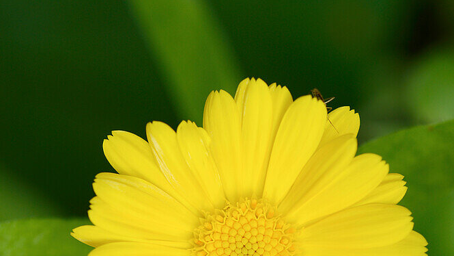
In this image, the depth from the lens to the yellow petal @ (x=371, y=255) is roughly 171 millimeters.
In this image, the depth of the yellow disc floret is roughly 184 millimeters.
